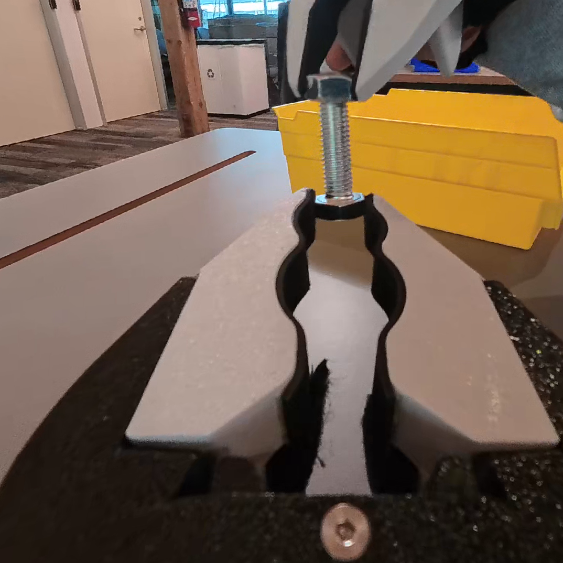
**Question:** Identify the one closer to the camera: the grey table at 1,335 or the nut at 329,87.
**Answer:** nut

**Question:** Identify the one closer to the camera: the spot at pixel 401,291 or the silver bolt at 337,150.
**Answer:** spot at pixel 401,291

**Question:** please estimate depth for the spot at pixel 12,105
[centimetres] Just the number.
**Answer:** 377.7

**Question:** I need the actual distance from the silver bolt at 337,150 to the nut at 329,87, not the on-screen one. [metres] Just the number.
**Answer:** 0.019

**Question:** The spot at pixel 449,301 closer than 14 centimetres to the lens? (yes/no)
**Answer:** Yes

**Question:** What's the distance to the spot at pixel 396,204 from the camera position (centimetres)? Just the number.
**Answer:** 39.9

